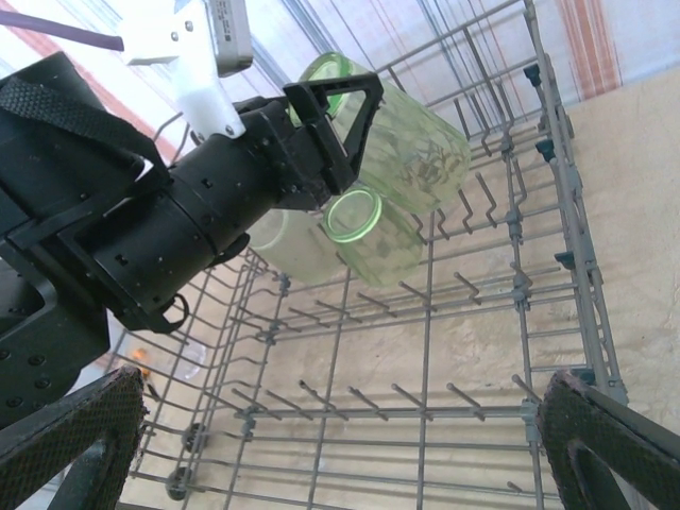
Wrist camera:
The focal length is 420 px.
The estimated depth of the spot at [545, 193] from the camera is 45.0 cm.
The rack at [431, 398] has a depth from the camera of 39.9 cm.
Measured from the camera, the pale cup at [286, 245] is 44.1 cm away.
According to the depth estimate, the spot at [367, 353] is 47.3 cm from the camera.
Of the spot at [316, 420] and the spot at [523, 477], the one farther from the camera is the spot at [316, 420].
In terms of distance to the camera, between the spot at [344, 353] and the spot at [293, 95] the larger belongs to the spot at [344, 353].
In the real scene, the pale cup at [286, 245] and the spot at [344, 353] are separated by 14.9 cm, point to point.
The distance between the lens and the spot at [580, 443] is 8.1 cm.
